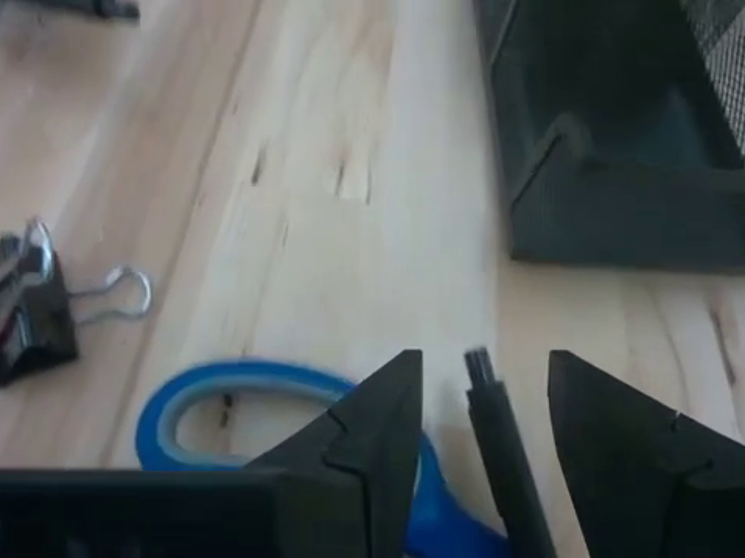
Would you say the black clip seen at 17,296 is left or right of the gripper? left
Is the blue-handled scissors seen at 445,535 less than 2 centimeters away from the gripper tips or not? No
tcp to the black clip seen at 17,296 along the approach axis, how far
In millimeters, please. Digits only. 14
